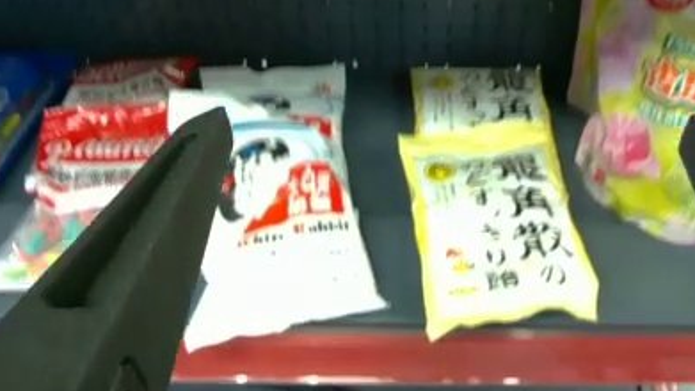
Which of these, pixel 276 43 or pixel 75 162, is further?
pixel 276 43

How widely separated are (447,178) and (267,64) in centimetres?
24.1

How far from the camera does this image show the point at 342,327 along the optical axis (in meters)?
0.408

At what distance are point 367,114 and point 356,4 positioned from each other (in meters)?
0.102

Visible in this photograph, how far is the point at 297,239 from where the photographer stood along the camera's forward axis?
410 millimetres

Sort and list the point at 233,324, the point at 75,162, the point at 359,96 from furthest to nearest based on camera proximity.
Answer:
the point at 359,96, the point at 75,162, the point at 233,324

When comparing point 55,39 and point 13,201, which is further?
point 55,39

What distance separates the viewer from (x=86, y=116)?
0.515 metres

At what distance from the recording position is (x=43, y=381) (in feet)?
0.253

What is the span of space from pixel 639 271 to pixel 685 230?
0.160 feet

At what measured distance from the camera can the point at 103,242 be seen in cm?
9.9

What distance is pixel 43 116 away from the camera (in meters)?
0.575

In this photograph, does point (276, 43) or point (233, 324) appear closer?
point (233, 324)

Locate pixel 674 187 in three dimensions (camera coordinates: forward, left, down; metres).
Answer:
(0.403, -0.237, -0.005)

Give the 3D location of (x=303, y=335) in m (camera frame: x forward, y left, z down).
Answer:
(0.409, 0.028, 0.094)

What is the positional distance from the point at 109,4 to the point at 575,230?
46.6 centimetres

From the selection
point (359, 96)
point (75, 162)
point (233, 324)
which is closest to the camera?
point (233, 324)

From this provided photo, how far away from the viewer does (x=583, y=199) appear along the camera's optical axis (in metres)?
0.467

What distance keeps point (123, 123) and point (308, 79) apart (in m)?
0.162

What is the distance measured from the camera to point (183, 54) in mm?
600

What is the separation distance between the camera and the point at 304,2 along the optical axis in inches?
21.31

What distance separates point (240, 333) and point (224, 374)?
2.05 inches

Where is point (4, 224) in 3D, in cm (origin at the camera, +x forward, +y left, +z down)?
(50.0, 26.7, 2.2)
